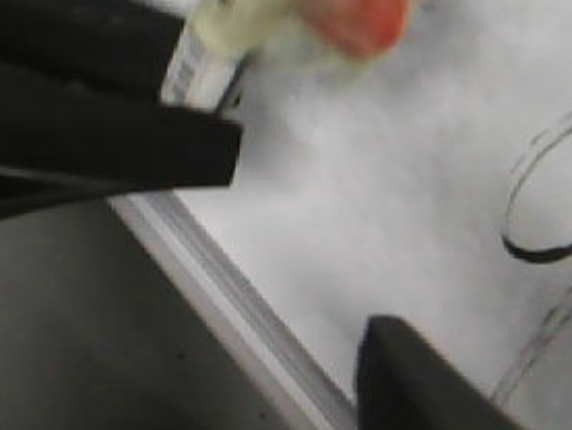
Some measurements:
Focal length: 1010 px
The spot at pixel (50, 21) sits 7.7 inches from the camera.
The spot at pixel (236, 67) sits 7.3 inches from the camera.
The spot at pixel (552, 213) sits 8.1 inches from the camera.
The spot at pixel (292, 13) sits 6.6 inches from the camera.
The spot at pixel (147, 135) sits 7.4 inches from the camera.
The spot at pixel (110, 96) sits 7.4 inches from the camera.
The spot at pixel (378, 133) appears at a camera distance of 8.9 inches.
